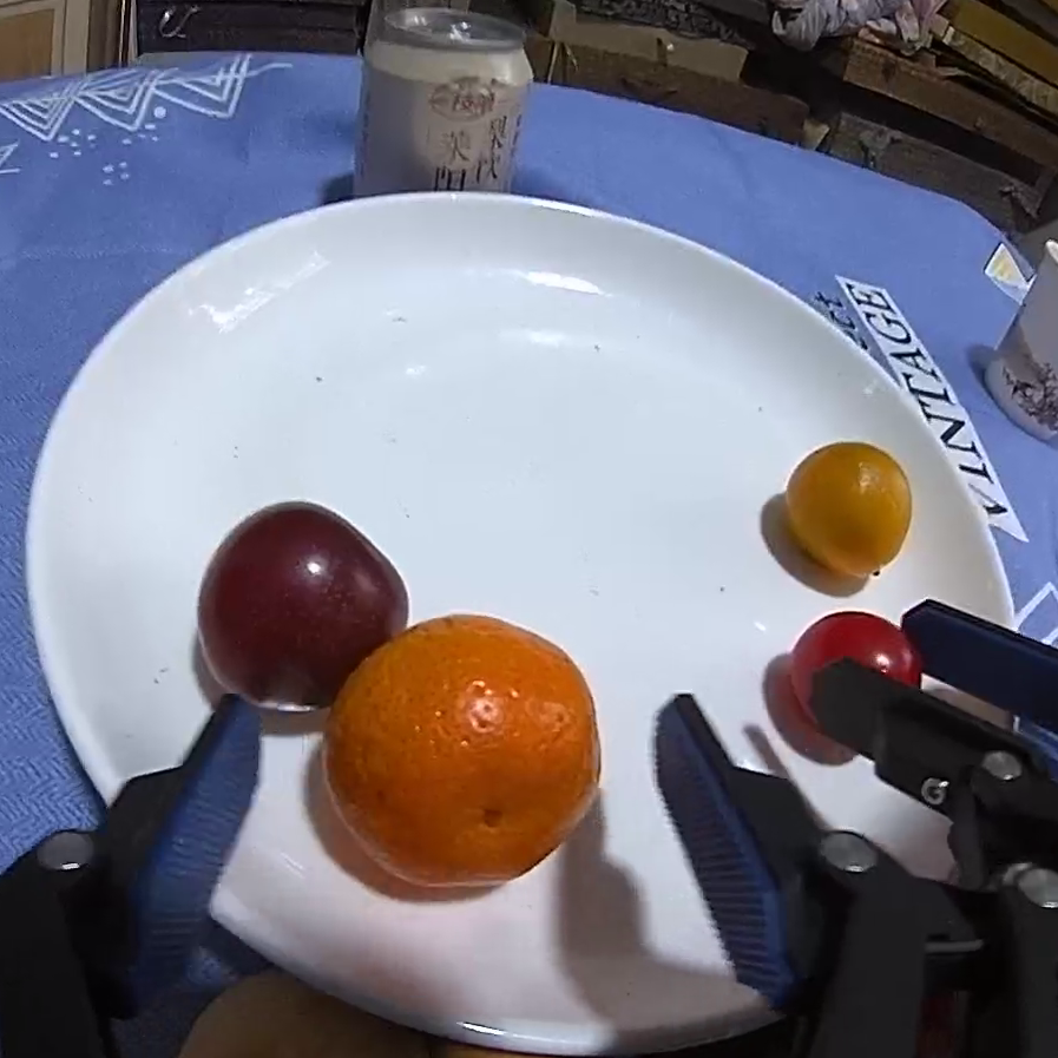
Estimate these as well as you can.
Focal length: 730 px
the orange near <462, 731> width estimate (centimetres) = 4.4
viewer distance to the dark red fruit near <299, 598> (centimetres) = 12.3
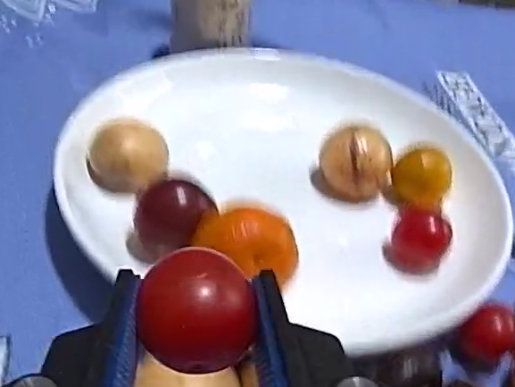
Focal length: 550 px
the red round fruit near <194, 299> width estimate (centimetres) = 2.4
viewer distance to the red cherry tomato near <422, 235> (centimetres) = 25.7
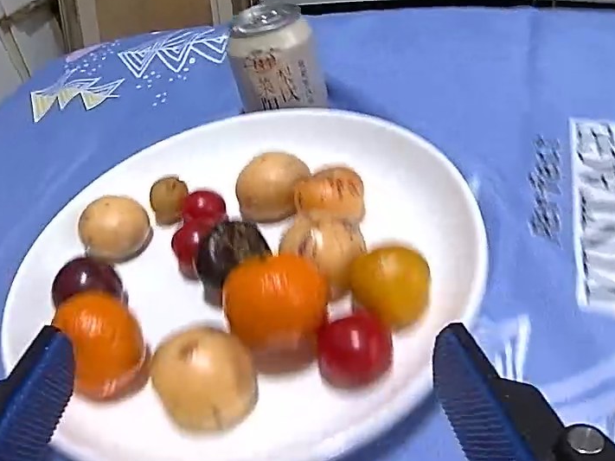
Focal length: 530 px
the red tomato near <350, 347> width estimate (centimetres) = 3.1
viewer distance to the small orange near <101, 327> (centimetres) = 22.5
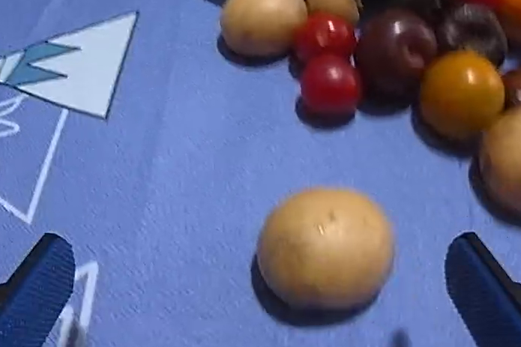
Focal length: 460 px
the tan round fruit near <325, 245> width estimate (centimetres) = 4.3
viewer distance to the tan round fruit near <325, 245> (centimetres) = 13.1
